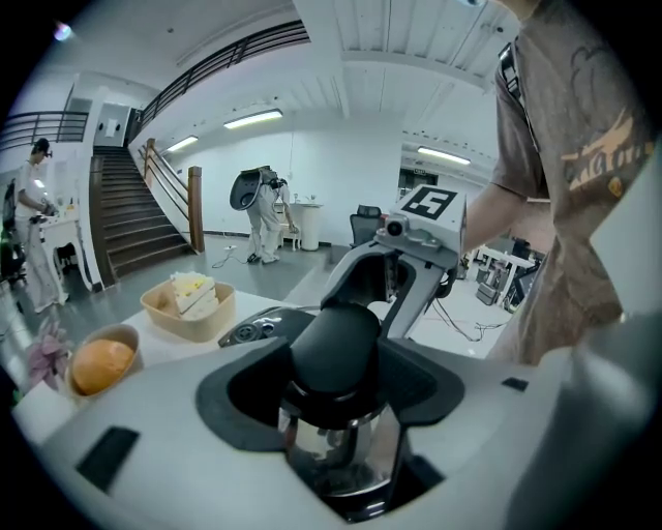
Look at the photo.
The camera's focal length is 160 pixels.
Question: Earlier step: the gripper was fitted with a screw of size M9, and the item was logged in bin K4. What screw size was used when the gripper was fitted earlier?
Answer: The screw size was M9.

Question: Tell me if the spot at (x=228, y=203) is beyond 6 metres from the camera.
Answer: No

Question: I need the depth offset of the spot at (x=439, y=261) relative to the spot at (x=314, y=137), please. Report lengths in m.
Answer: -2.2

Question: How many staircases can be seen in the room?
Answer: There is one staircase.

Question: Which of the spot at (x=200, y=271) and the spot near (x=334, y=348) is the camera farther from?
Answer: spot at (x=200, y=271)

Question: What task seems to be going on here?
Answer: Handling items on a table with a gripper

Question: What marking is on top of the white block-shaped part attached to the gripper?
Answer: It has a black and white square marker pattern.

